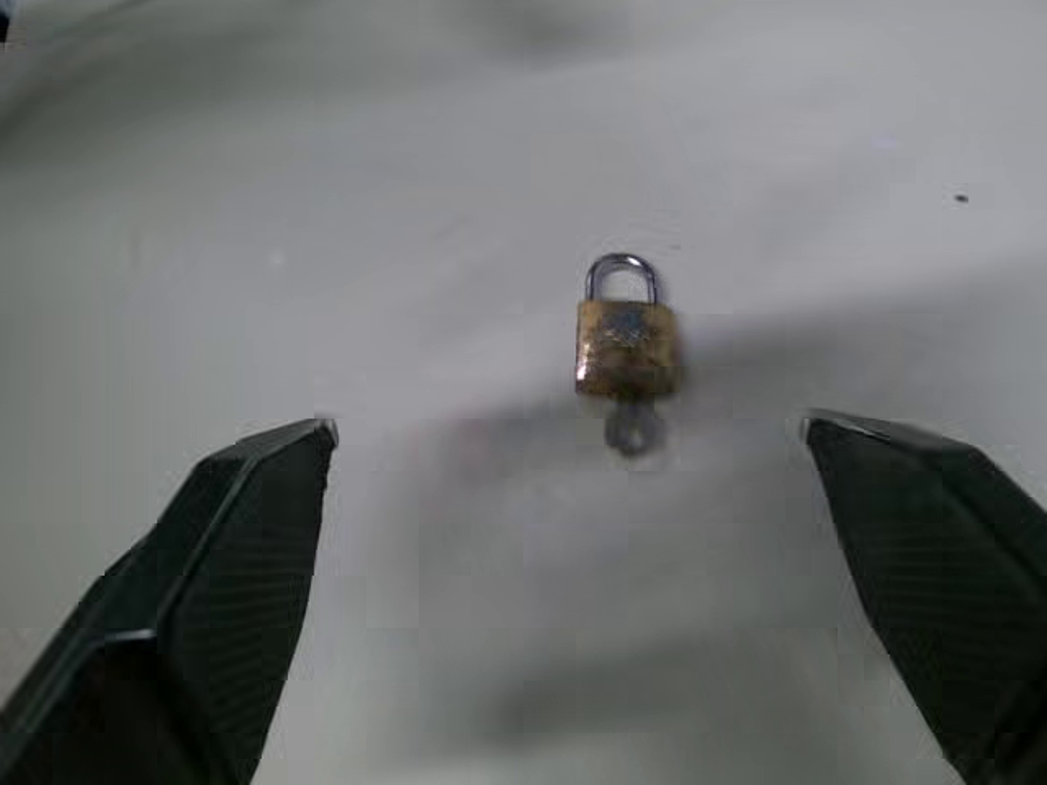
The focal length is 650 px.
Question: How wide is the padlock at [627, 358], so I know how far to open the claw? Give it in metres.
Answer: 0.024m or so.

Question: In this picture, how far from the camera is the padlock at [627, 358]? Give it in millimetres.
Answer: 151mm, roughly.

